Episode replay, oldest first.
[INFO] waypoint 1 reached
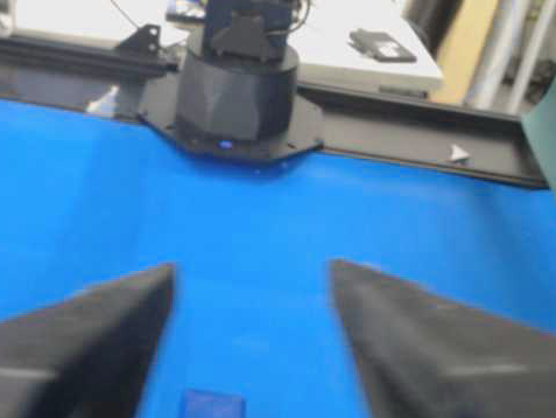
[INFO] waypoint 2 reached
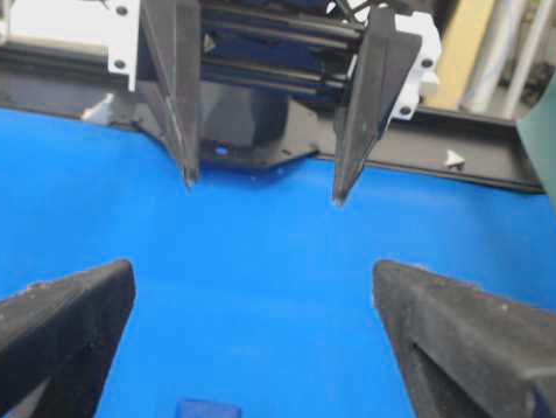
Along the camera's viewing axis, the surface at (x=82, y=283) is 131 mm out.
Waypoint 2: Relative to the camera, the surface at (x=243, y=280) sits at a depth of 628 mm.
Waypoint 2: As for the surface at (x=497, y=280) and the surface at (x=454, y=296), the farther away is the surface at (x=497, y=280).
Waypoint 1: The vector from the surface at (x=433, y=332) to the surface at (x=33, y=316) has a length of 58 mm.
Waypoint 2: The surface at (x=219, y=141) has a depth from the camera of 778 mm.
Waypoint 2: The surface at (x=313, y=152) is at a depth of 805 mm.
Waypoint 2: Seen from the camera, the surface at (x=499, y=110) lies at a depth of 2603 mm.
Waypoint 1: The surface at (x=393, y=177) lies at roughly 808 mm from the camera.
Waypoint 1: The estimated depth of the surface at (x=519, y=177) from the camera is 856 mm.
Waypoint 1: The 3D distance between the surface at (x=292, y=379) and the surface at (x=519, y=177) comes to 441 mm.
